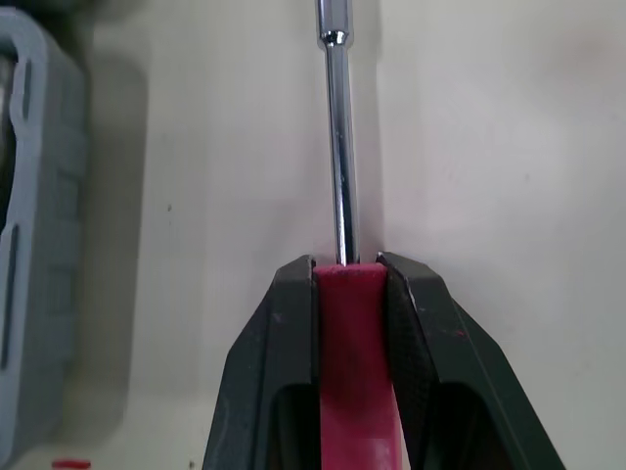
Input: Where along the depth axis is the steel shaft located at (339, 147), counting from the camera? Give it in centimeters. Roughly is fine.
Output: Its depth is about 10cm.
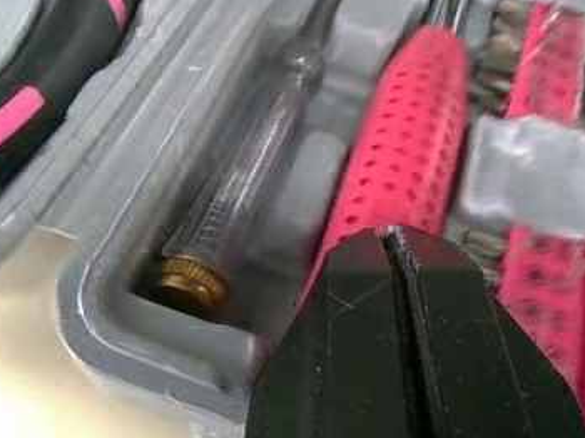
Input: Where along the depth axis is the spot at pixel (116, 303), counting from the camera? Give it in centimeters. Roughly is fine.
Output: Its depth is about 11cm.
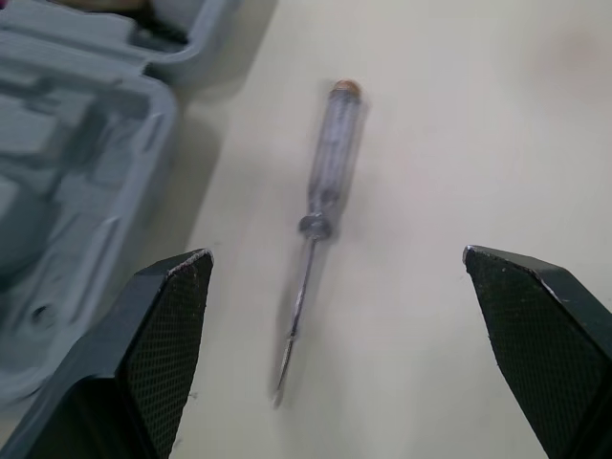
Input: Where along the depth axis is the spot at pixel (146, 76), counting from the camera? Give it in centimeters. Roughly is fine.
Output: Its depth is about 15cm.
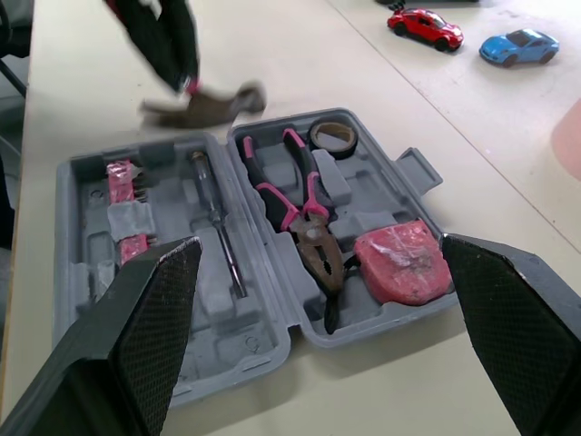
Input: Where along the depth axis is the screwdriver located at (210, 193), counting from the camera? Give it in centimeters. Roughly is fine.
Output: Its depth is about 27cm.
